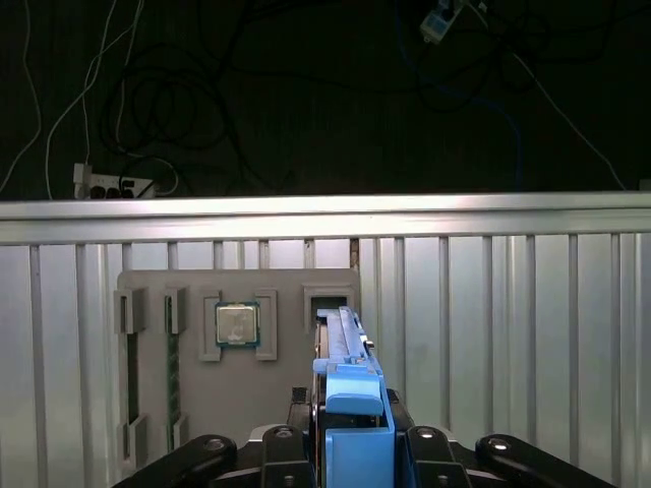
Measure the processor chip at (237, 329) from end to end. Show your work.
True size ≈ 3.6 cm
Endpoints: (237, 303), (237, 346)
Apparent size = 346 - 303 = 43 px
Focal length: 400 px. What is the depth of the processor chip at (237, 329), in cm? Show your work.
Depth = focal length * true size / apparent size = 400 * 3.6 / 43 = 33.5 cm
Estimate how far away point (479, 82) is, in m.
1.188
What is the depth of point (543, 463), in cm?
9.9
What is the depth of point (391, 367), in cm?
35.9
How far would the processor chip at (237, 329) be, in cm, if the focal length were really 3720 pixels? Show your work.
Depth = focal length * true size / apparent size = 3720 * 3.6 / 43 = 311.4 cm
